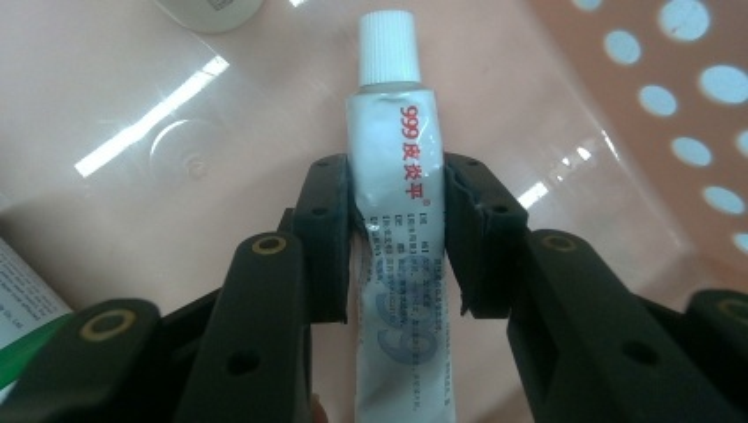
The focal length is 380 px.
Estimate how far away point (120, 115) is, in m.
0.102
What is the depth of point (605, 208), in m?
0.112
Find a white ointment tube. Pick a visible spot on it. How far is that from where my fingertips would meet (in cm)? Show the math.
Where the fingertips would meet: pixel (391, 195), depth ≈ 10.8 cm
White ointment tube: pixel (397, 150), depth ≈ 8.2 cm
Forward = object depth - fingertip depth = 8.2 - 10.8 = -2.6 cm
Right of the fingertips ≈ 0.0 cm
Down from the fingertips ≈ -0.8 cm
Distance = sqrt(forward^2 + right^2 + down^2) = sqrt((-2.6)^2 + 0.0^2 + (-0.8)^2) = 2.7 cm
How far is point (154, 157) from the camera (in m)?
0.104
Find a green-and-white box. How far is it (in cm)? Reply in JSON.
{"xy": [22, 298], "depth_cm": 8.4}
